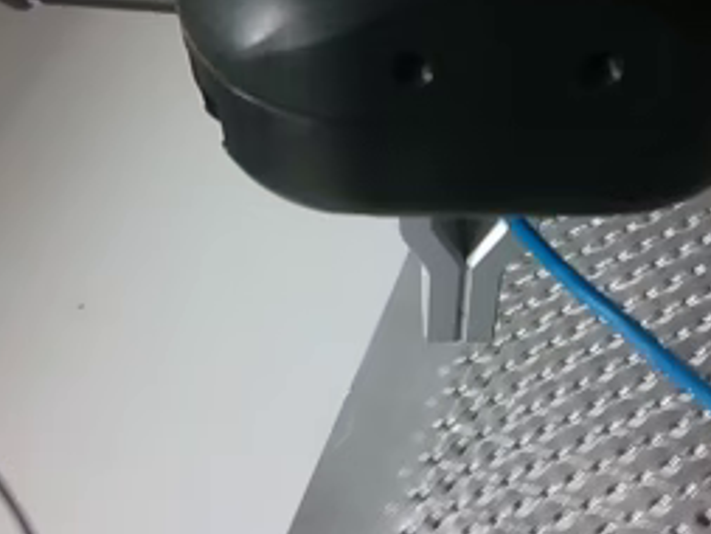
In camera coordinates, pixel (349, 349) has a depth of 1.32 meters.
From pixel (1, 215) to pixel (113, 49) it is 0.46 meters.
As far as I can tell, pixel (296, 302) is 1.40 meters from the camera.
From the viewpoint of this photo, pixel (1, 215) is 1.74 meters away.
